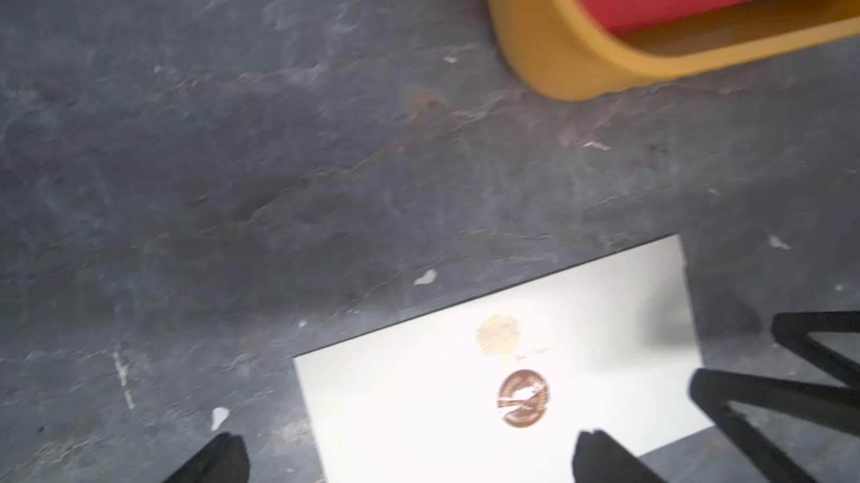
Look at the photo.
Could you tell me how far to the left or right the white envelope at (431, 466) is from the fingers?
0.012 meters right.
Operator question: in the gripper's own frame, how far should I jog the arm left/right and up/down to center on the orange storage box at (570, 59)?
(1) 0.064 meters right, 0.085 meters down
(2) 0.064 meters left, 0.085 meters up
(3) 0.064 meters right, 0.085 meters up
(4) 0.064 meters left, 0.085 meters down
3
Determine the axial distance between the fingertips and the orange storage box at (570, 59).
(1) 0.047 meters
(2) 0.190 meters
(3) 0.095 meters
3
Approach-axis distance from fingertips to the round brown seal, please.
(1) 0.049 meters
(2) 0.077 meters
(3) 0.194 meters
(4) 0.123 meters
2
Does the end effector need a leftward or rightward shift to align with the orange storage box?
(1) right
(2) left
1
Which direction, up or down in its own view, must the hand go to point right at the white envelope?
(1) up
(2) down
2
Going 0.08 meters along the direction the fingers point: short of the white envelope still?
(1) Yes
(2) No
2
